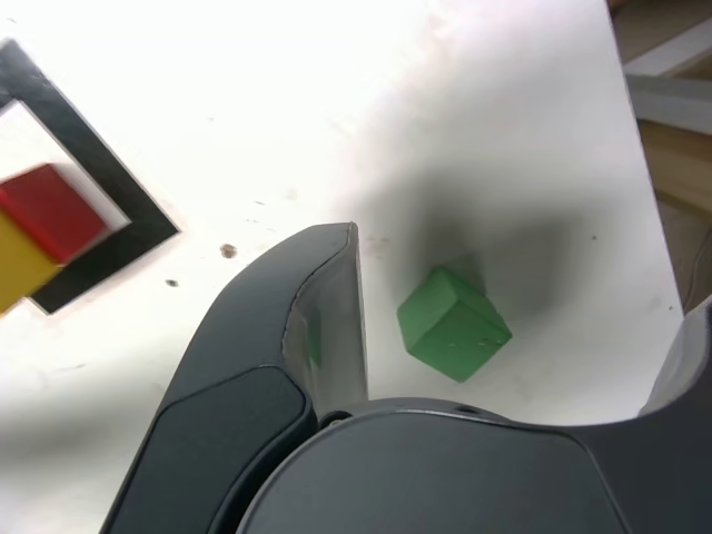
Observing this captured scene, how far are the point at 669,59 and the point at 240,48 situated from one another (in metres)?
1.020

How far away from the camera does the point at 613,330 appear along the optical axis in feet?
0.908

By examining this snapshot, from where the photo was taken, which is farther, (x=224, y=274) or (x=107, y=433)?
(x=107, y=433)

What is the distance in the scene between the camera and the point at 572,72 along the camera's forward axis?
0.205 meters

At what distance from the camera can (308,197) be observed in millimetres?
225

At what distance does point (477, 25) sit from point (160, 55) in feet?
0.466

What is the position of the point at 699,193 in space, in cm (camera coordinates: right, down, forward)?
(54.7, -11.8, 67.9)

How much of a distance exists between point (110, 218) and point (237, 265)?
6.9cm

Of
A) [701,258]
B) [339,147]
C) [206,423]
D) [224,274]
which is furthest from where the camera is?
[701,258]

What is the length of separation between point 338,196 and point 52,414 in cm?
23.9

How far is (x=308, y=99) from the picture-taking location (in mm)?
203

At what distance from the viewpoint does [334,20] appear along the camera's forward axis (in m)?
0.189

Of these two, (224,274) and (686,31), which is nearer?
(224,274)

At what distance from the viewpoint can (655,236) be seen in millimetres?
247

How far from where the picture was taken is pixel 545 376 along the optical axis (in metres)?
0.291

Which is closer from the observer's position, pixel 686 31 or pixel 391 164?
pixel 391 164

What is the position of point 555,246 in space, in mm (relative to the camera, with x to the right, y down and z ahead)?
(116, -12, 246)

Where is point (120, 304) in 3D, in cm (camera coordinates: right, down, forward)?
(-13.3, 2.1, 24.8)

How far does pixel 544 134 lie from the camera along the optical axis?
0.217 metres

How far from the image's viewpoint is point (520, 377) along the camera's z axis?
0.952ft

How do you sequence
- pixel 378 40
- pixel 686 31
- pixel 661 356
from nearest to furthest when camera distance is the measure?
1. pixel 378 40
2. pixel 661 356
3. pixel 686 31

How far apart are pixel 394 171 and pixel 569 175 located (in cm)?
9.3

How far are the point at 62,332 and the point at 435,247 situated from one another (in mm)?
223
